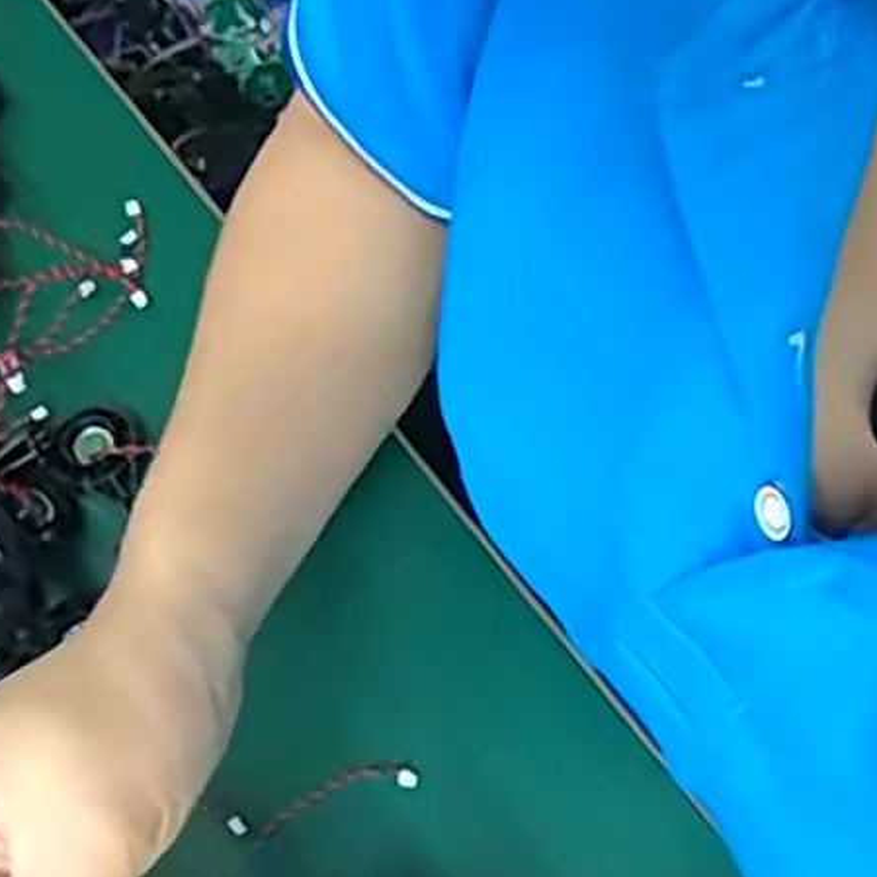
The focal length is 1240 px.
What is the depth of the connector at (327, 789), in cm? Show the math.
Edges: (221, 825), (421, 774)
True span: about 6.2 cm
Span in pixels = sqrt((421 - 221)^2 + (825 - 774)^2) = 206 px
Depth = focal length * true span / span in pixels = 1240 * 6.2 / 206 = 37.3 cm
